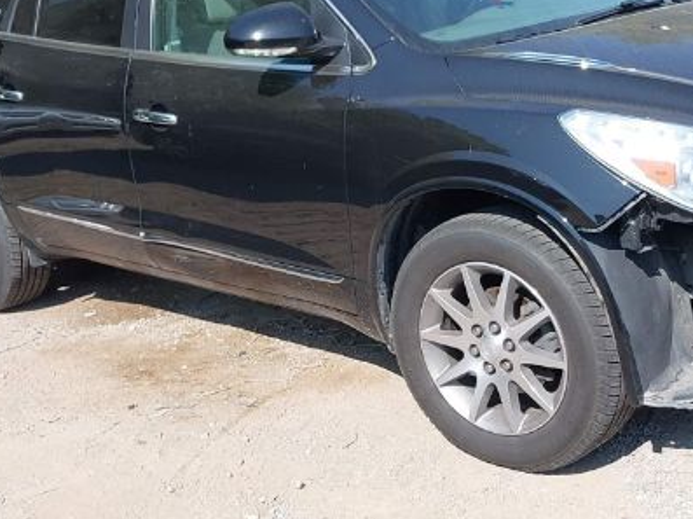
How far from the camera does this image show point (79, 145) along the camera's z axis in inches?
215

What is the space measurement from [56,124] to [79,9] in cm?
49

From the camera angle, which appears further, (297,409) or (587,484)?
(297,409)

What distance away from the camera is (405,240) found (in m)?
4.46

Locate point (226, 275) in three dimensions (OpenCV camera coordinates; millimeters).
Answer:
(-467, 61, 5085)

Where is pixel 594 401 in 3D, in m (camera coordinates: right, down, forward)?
(0.75, 0.43, 3.94)

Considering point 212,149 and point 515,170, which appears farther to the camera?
point 212,149

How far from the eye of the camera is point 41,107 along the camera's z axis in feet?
18.4

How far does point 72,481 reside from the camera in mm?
4524

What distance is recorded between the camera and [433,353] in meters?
4.37

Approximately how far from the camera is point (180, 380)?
537 centimetres

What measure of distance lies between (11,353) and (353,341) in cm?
155

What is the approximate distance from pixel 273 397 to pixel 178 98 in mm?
1200

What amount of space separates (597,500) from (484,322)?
2.15 ft

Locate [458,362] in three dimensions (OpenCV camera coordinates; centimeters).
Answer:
(37, 34, 434)

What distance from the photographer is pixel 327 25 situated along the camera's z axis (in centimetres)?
452

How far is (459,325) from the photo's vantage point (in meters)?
4.28

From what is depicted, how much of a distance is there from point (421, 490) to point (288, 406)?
908 mm

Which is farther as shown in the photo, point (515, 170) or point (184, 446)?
point (184, 446)

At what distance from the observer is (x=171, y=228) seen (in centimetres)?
518

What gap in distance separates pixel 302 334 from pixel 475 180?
73.4 inches
